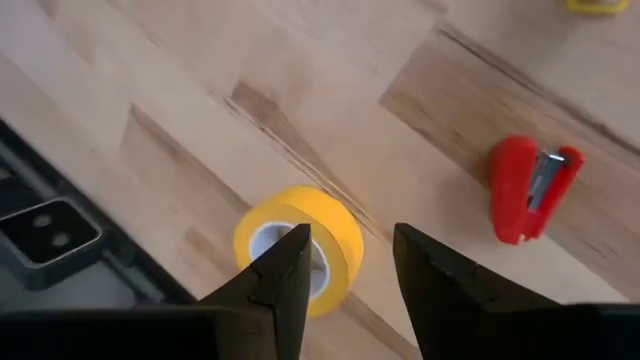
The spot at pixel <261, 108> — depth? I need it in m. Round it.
0.17 m from the camera.
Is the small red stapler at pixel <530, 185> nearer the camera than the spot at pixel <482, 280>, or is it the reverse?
The spot at pixel <482, 280> sits closer.
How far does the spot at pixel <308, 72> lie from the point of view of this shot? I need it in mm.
Around 151 mm.
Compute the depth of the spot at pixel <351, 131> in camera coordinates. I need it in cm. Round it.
About 15 cm from the camera.
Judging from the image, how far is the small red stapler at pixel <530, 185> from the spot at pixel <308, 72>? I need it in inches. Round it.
About 4 in, straight-line.
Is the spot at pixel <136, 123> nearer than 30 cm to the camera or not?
yes
